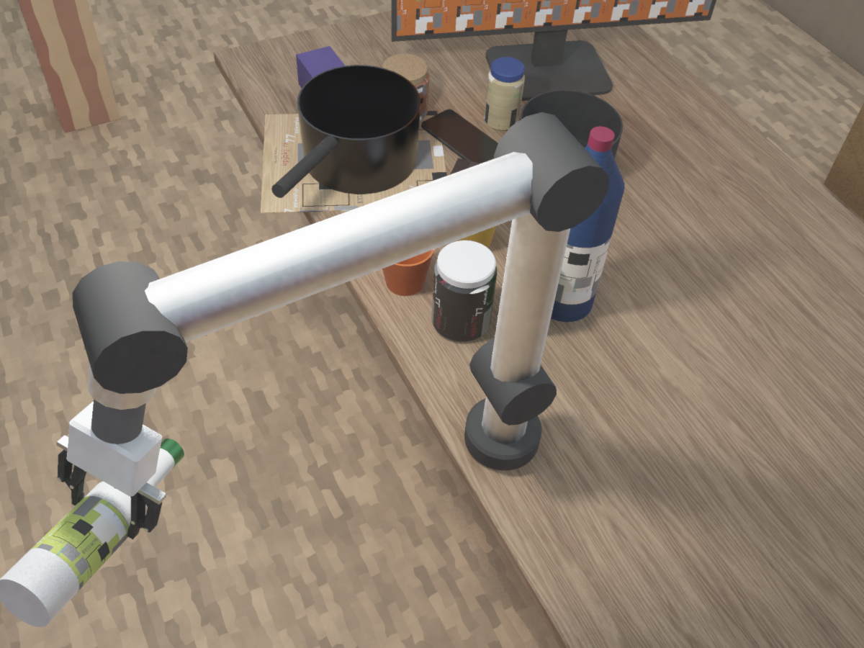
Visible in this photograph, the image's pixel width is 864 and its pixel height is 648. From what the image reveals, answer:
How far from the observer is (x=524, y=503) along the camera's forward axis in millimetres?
1116

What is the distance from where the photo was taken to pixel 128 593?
1.65 metres

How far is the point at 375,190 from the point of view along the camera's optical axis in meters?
1.47

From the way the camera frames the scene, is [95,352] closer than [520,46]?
Yes

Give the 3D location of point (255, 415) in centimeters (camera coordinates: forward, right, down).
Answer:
(191.6, -38.0, 19.7)

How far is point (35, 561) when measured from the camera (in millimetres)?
817

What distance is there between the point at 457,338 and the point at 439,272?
0.378 ft

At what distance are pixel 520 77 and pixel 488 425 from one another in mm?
680

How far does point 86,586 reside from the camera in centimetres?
165.8

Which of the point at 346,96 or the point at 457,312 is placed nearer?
the point at 457,312

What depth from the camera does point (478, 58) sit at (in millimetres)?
1733

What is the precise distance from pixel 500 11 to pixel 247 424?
983mm

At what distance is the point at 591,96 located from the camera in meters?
1.51

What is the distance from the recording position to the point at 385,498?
5.904ft

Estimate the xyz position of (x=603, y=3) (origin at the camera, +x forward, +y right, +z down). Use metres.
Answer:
(1.614, 0.312, -0.583)

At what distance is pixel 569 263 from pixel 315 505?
32.95 inches

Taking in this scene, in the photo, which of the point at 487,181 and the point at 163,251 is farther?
the point at 163,251

